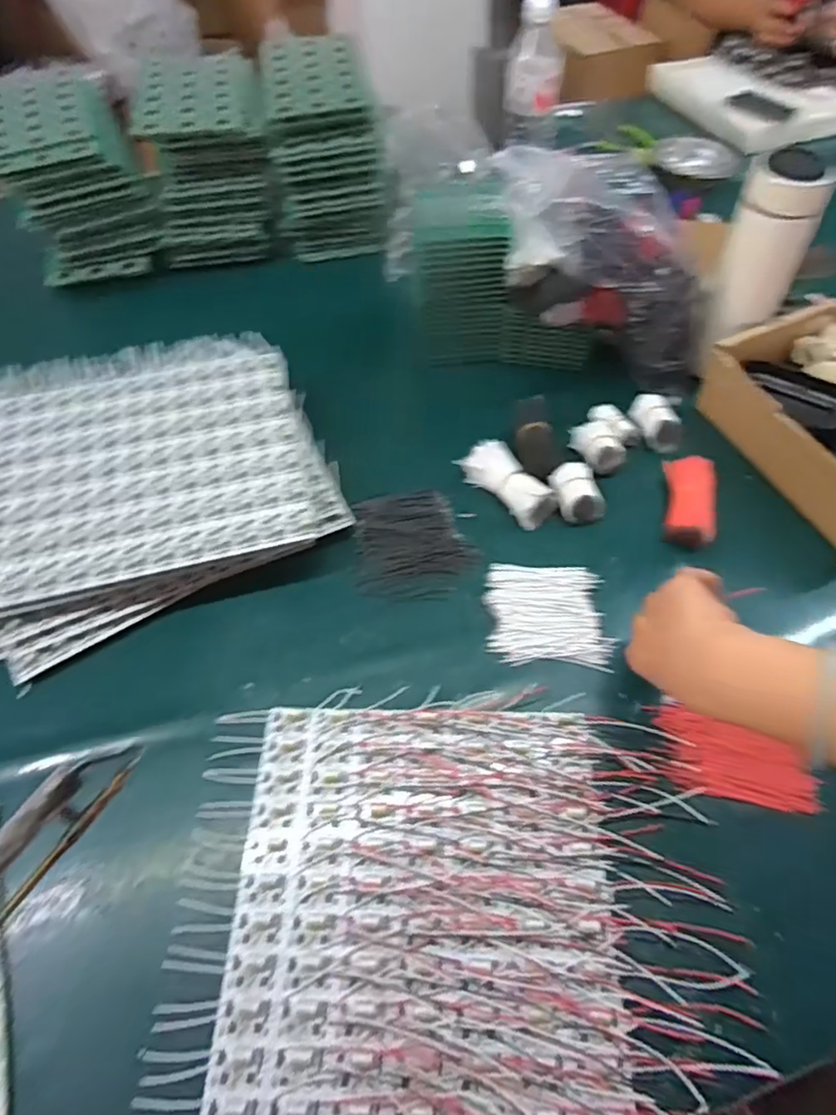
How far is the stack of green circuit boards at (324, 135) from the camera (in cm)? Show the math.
Edge pixels: (309, 36), (342, 258)
Real span ≈ 29.1 cm
Span in pixels = √((342 − 309)² + (258 − 36)²) = 224 px
Focal length ≈ 640 px
Depth = focal length × real span / span in pixels = 640 × 29.1 / 224 = 83.1 cm
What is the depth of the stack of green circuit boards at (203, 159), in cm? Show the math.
Edge pixels: (192, 60), (220, 266)
Real span ≈ 26.4 cm
Span in pixels = √((220 − 192)² + (266 − 60)²) = 208 px
Depth = focal length × real span / span in pixels = 640 × 26.4 / 208 = 81.2 cm
